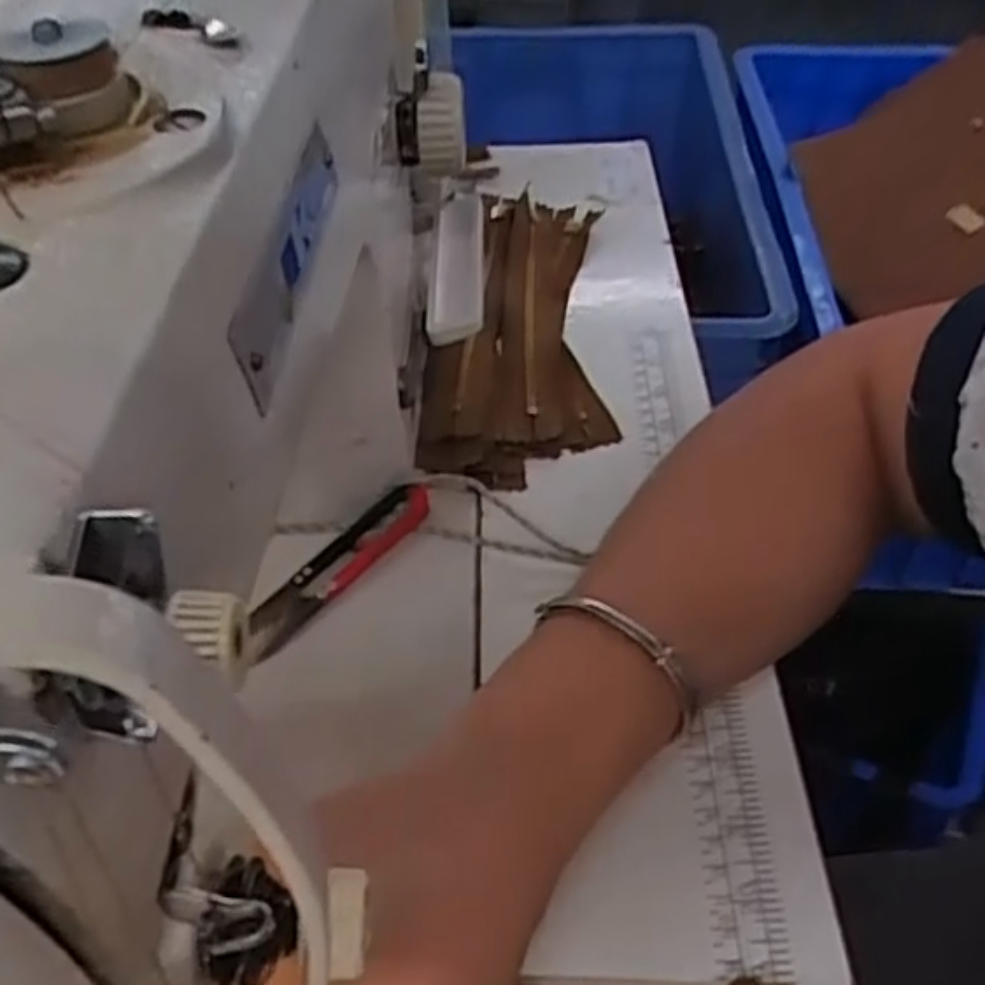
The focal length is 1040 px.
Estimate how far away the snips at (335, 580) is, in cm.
43.6
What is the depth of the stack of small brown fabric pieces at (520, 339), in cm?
55.4
